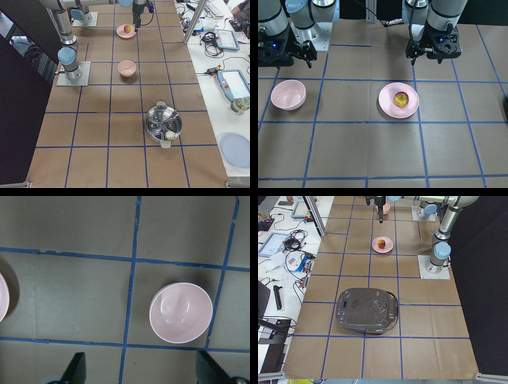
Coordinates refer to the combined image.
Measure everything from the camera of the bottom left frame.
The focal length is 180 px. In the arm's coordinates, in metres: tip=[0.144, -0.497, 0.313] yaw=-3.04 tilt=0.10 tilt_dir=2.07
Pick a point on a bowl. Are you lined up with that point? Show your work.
Bowl: at (181, 312)
Going straight down, the gripper lands at: (125, 290)
Offset right in the image ≈ 0.147 m
Offset up in the image ≈ -0.063 m
Image right, in the arm's axes = (cos(yaw), sin(yaw)) = (cos(-3.04), sin(-3.04)) = (-0.995, -0.101)
Image up, in the arm's axes = (-sin(yaw), cos(yaw)) = (0.101, -0.995)
Move = offset right · image right + offset up · image up = 0.147 · (-0.995, -0.101) + (-0.063) · (0.101, -0.995) = (-0.153, 0.048) m
New position = tip + move = (0.144, -0.497) + (-0.153, 0.048) = (-0.009, -0.449) m
Length of the move = √((-0.153)² + 0.048²) = 0.160 m
Lined up (within 0.02 m)? 0.160 ≥ 0.02, so no
